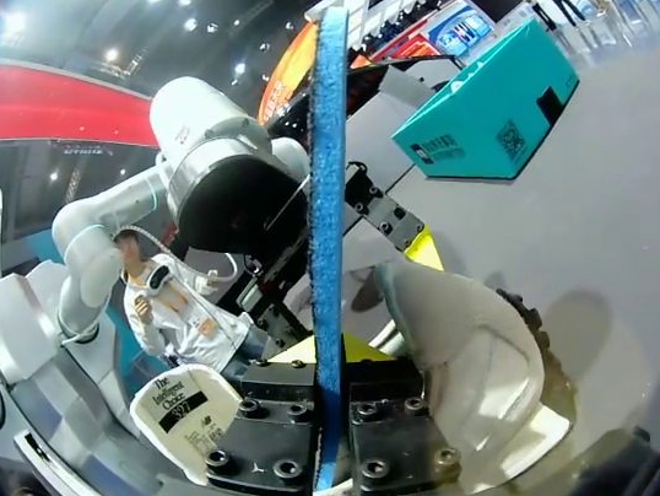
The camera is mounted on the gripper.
<question>How far off is point <158, 198> from whoever took this picture?</question>
<answer>Close to 51.8 centimeters.</answer>
<question>what depth is point <274, 37> at</question>
<answer>Roughly 482.7 centimeters from the viewpoint.</answer>
<question>What's the straight distance from point <406, 80> over to point <269, 224>?</question>
<answer>Around 71.8 centimeters.</answer>
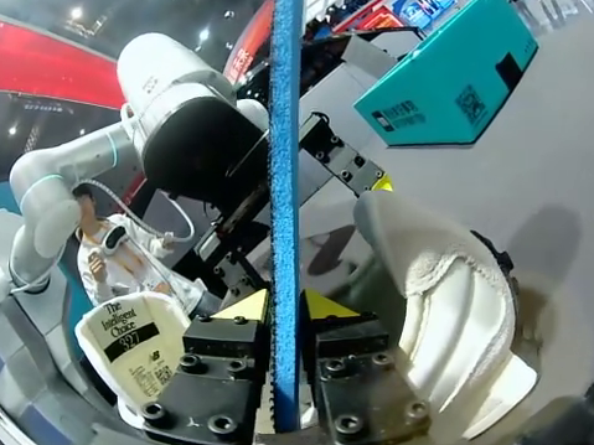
<question>How far off is point <324, 321> from whoever took this picture?</question>
<answer>Close to 8.8 centimeters.</answer>
<question>what depth is point <352, 3> at</question>
<answer>Roughly 561.4 centimeters from the viewpoint.</answer>
<question>What's the straight distance from point <435, 321> over to point <346, 109>?</question>
<answer>Around 260.4 centimeters.</answer>
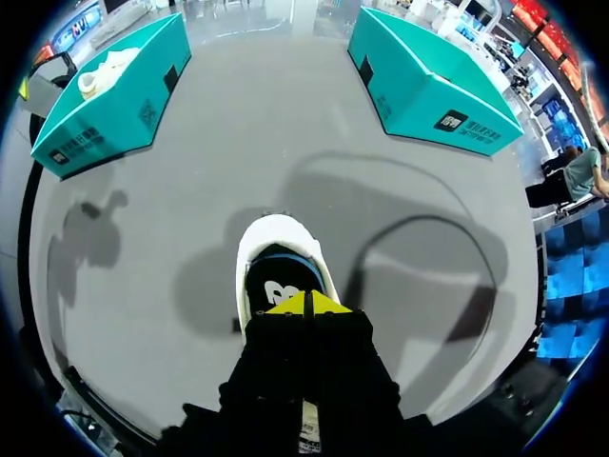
<question>How far off is point <156, 322> from whoever took this picture?</question>
<answer>Close to 18.7 centimeters.</answer>
<question>what depth is point <147, 293> at</question>
<answer>Roughly 19.5 centimeters from the viewpoint.</answer>
<question>What's the straight distance from point <156, 322> over to point <359, 187>?</question>
<answer>Around 33.7 centimeters.</answer>
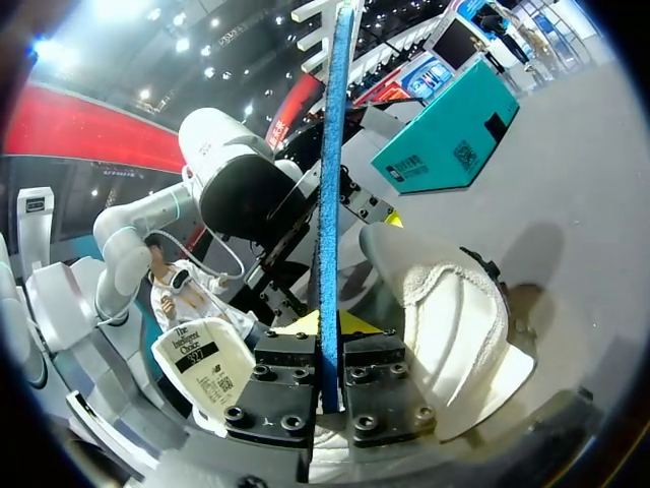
<question>How far off is point <256, 66> from whoever took this picture?</question>
<answer>Close to 441.3 centimeters.</answer>
<question>what depth is point <317, 141> at</question>
<answer>Roughly 262.6 centimeters from the viewpoint.</answer>
<question>What's the straight distance from point <347, 298> over to point <146, 180>?</question>
<answer>Around 639.1 centimeters.</answer>
